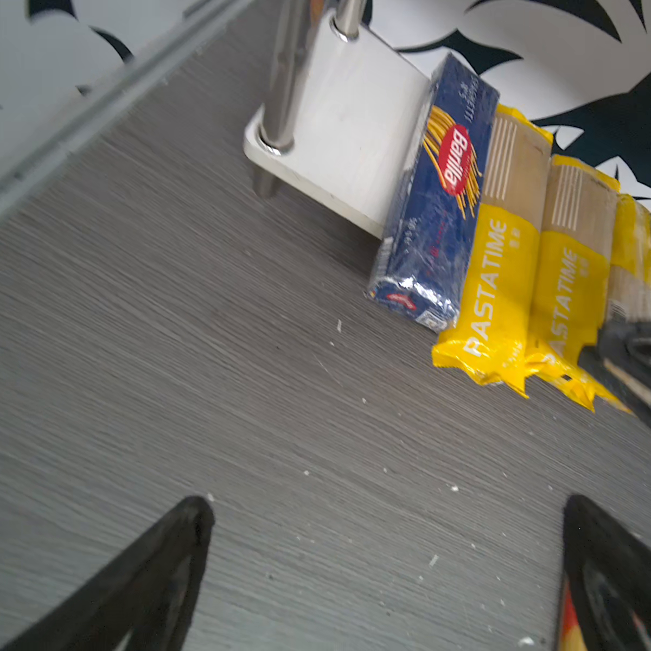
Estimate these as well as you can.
If I put my fingers on the right side of the dark blue Barilla pack located at (440, 197), from the camera's view, are they between the dark blue Barilla pack located at (440, 197) and the chrome post located at (284, 84)? no
For someone behind the camera facing the same way, is the dark blue Barilla pack located at (440, 197) on their left-hand side? no
